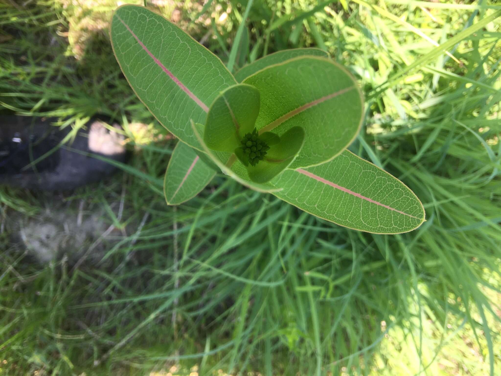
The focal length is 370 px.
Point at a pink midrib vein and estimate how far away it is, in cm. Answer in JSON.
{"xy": [349, 191], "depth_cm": 25.4}
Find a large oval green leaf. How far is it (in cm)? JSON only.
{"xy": [352, 195], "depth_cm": 25.4}
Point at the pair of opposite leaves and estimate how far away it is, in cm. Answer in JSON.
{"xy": [276, 113], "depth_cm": 23.5}
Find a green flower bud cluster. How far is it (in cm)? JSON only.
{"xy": [254, 147], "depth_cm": 24.6}
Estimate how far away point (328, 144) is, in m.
0.202
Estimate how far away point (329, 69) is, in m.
0.176
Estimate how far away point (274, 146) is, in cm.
25.0
